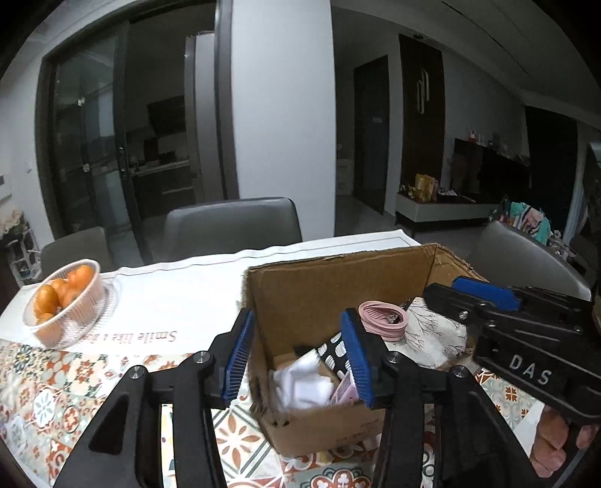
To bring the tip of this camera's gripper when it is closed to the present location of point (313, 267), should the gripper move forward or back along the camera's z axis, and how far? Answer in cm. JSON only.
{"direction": "forward", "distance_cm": 9.8}

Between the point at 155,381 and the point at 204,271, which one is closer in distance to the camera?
the point at 155,381

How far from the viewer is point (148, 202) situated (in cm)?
281.0

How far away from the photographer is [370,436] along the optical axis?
17.6 centimetres

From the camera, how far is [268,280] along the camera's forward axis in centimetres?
22.4

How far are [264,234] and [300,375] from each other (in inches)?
15.75

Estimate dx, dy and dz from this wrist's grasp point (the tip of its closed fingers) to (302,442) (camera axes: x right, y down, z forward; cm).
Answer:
(0.4, 10.5, 0.0)

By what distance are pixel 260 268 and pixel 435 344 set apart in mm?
183

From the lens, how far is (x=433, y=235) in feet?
7.227

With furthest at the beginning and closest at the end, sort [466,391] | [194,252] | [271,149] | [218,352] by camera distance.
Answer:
[271,149], [194,252], [218,352], [466,391]

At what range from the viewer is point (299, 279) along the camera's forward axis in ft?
0.759

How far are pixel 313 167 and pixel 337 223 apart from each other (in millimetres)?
1341

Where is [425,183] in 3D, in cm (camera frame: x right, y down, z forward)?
(132.4, -74.7, 205.2)

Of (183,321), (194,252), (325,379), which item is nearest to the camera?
(325,379)

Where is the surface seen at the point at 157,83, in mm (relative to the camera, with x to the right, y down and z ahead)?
(-1988, -2442, 2142)

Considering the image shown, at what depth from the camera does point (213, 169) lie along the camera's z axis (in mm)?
1289

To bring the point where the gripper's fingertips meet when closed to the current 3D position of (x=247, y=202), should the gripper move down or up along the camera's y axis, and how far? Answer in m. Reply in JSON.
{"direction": "up", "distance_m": 0.173}

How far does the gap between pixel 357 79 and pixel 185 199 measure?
3044 millimetres

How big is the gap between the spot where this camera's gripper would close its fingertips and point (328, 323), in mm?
154

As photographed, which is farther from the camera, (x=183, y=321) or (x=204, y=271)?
(x=204, y=271)

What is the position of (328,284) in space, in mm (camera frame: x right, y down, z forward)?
(33, 31, 241)

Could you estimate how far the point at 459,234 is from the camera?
7.286ft

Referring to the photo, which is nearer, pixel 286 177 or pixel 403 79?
pixel 286 177

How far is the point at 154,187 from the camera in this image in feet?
9.017

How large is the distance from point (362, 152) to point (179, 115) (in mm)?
2713

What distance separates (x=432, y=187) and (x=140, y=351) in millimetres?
2560

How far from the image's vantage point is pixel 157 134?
102.34 inches
